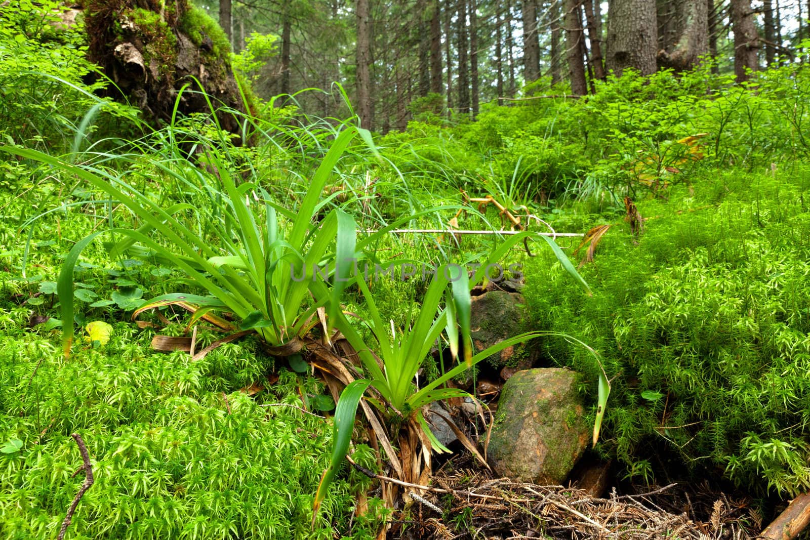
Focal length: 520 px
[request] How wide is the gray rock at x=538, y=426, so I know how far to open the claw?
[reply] Approximately 14 cm
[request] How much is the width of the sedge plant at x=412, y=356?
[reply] Approximately 45 cm
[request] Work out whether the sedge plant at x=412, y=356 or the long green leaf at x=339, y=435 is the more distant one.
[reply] The sedge plant
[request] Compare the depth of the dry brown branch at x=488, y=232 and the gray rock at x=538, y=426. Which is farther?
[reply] The dry brown branch
